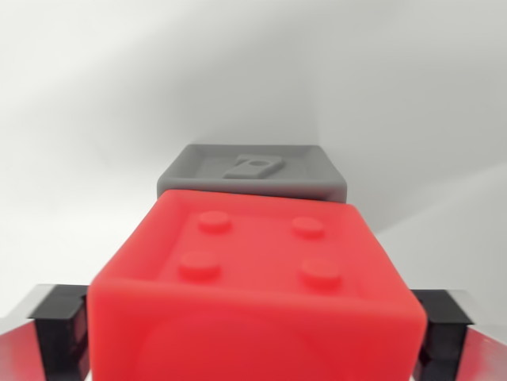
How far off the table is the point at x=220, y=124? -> It's 0 mm up.
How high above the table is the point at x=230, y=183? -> It's 50 mm up.
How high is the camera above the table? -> The camera is at 160 mm.
